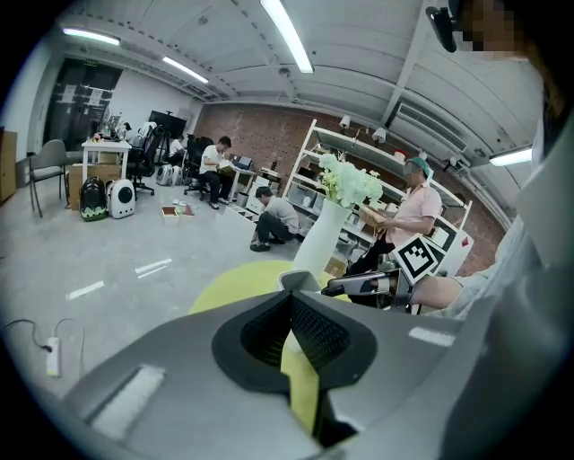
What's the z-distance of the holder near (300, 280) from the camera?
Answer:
That's 27.6 centimetres.
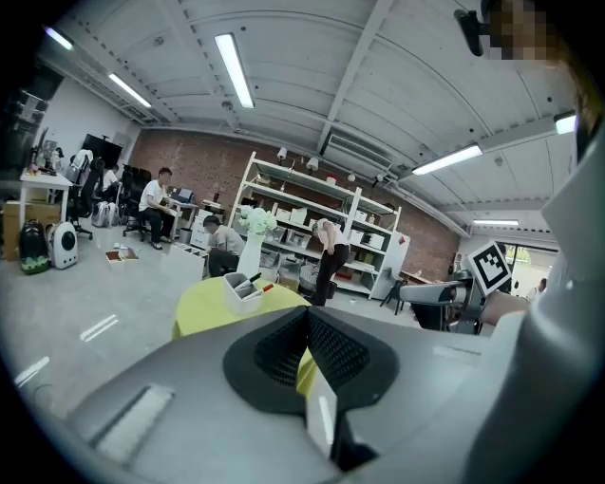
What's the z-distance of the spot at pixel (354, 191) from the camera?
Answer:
That's 299.6 centimetres.
